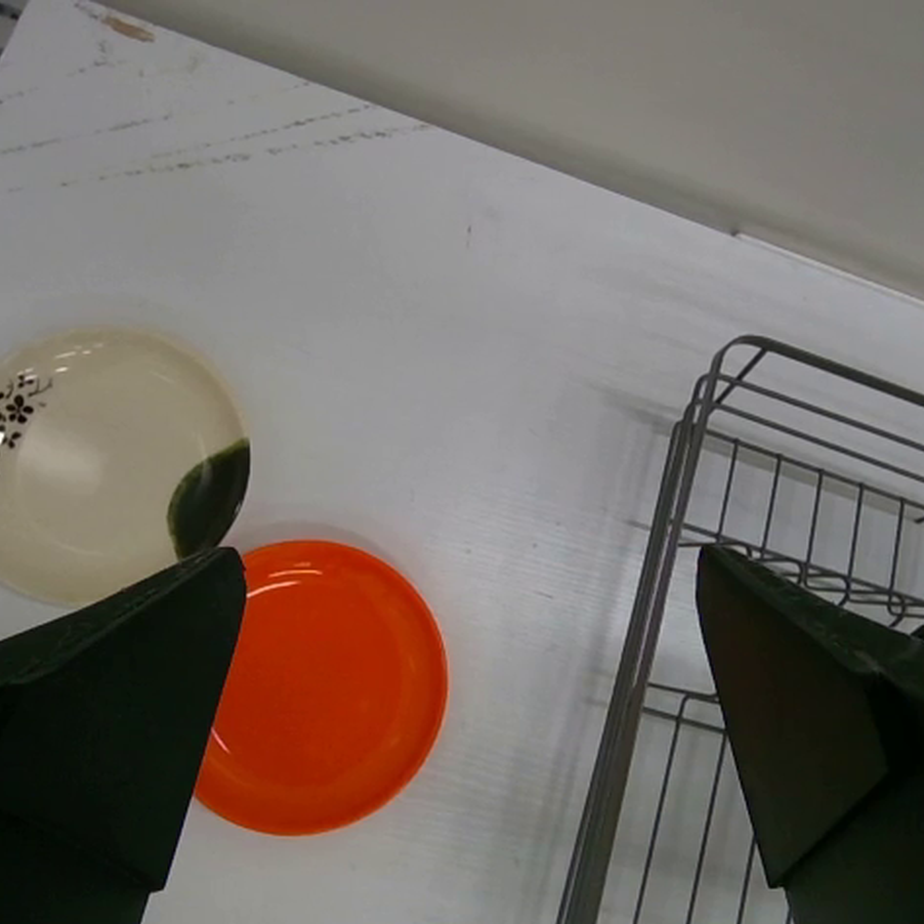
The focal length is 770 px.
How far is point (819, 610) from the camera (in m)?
0.10
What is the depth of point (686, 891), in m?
0.43
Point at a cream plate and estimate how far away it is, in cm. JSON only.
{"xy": [94, 463], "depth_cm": 41.3}
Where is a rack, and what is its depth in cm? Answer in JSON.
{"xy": [903, 506], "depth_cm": 51.3}
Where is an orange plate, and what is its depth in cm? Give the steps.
Pixel: (329, 714)
Edge pixels: (302, 833), (361, 551)
Apparent size = √((361 - 302)² + (833 - 551)²) = 288 px
Real size ≈ 14.9 cm
Distance from the camera = focal length × real size / apparent size = 770 × 14.9 / 288 = 39.8 cm
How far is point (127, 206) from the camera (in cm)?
44.5
